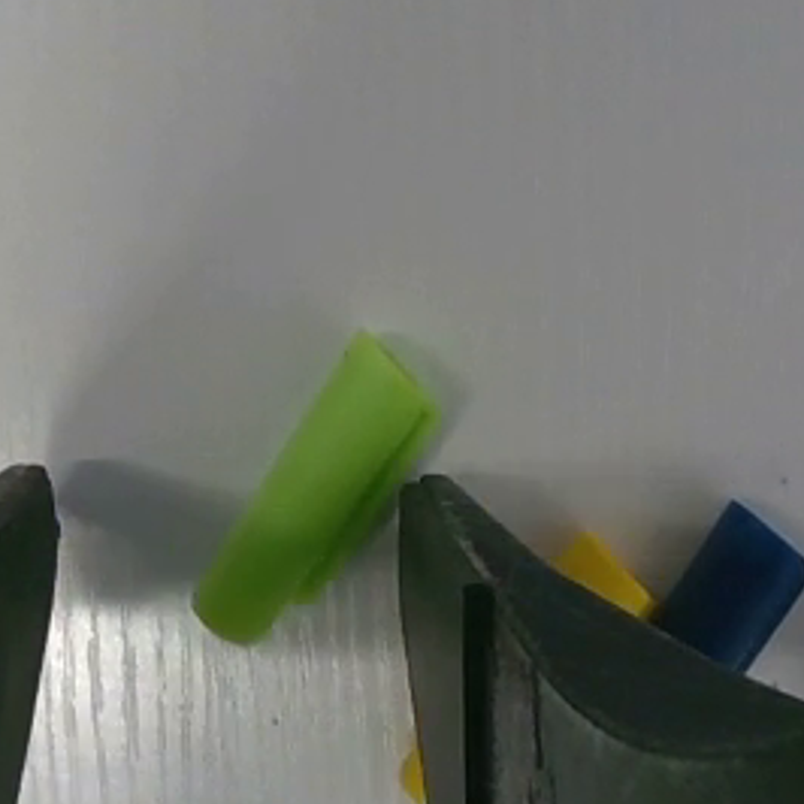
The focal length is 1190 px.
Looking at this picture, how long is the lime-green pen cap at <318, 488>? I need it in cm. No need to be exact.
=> Approximately 4 cm.
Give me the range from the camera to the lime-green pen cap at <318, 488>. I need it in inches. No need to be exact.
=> The lime-green pen cap at <318, 488> sits about 6 in away.
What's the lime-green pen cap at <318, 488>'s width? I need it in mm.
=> 16 mm
